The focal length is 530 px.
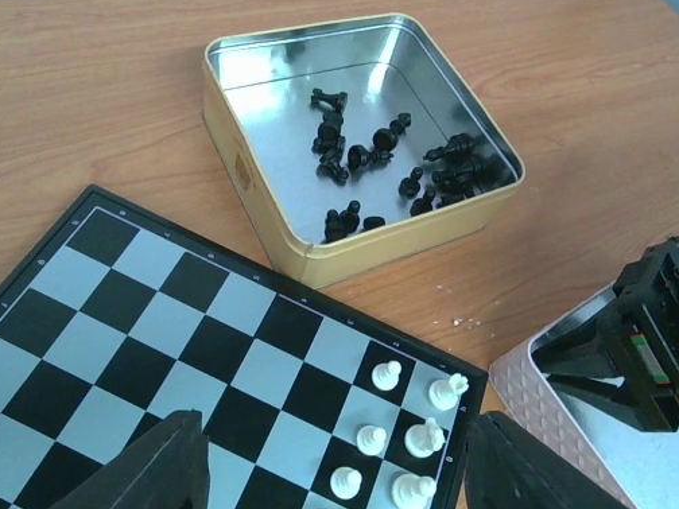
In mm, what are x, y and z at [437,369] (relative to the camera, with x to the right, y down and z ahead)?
(60, 71, 327)

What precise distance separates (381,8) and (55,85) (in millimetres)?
310

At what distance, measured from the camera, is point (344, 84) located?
450mm

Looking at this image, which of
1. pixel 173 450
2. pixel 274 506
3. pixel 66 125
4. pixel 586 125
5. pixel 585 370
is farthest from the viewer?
pixel 586 125

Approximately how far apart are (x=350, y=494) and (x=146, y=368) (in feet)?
0.427

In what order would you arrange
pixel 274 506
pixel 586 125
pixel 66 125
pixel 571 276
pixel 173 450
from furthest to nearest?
pixel 586 125, pixel 571 276, pixel 66 125, pixel 274 506, pixel 173 450

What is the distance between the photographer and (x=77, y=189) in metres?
0.353

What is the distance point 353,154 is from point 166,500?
0.342 m

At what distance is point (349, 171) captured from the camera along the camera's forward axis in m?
0.406

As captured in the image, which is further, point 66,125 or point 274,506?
point 66,125

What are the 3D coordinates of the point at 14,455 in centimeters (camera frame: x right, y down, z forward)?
(-16.0, 9.9, 25.5)

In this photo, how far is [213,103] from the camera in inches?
14.65

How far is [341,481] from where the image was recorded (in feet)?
0.912

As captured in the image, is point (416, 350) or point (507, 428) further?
point (416, 350)

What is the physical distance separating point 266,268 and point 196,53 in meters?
0.217

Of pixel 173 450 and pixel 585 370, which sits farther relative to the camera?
pixel 585 370

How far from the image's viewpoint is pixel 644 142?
506mm

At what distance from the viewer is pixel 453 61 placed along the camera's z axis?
19.82 inches

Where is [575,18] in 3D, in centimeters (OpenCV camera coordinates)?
(26.4, -26.4, 58.8)

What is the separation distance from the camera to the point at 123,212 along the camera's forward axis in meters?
0.334

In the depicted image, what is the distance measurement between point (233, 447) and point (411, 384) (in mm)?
110

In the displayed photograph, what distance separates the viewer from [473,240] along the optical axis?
1.324ft

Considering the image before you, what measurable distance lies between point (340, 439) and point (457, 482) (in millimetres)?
71
